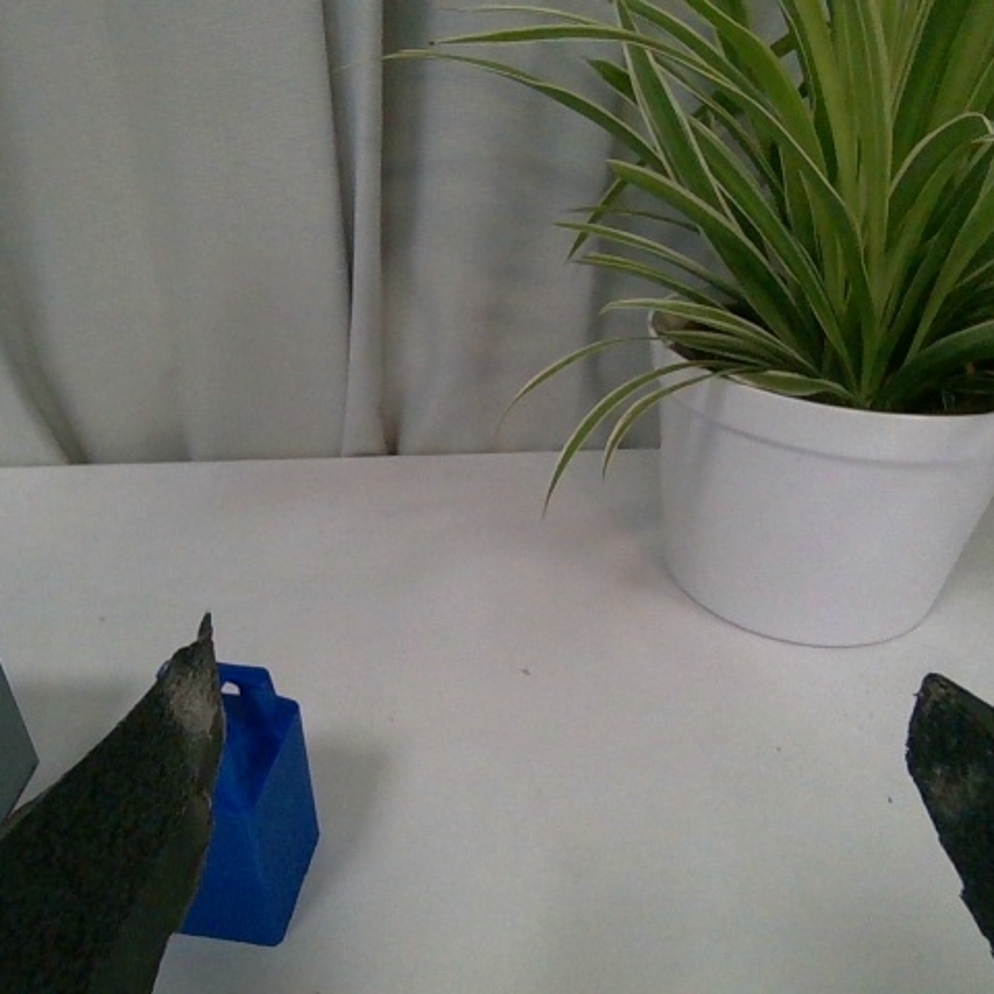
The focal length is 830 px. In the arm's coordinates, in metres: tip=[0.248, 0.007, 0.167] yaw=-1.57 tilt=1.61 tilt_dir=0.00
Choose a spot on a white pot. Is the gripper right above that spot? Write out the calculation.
White pot: pixel (835, 508)
Going straight down, the gripper lands: below the picture
Gap right in the picture ≈ 0.138 m
Gap up in the picture ≈ 0.227 m
Picture right, in the arm's axes = (cos(yaw), sin(yaw)) = (cos(-1.57), sin(-1.57)) = (0.001, -1.000)
Picture up, in the arm's axes = (-sin(yaw), cos(yaw)) = (1.000, 0.001)
Move = gap right × picture right + gap up × picture up = 0.138 × (0.001, -1.000) + 0.227 × (1.000, 0.001) = (0.227, -0.138) m
New position = tip + move = (0.248, 0.007) + (0.227, -0.138) = (0.475, -0.131) m
Length of the move = √(0.227² + (-0.138)²) = 0.266 m
Lined up (within 0.02 m)? 0.266 ≥ 0.02, so no
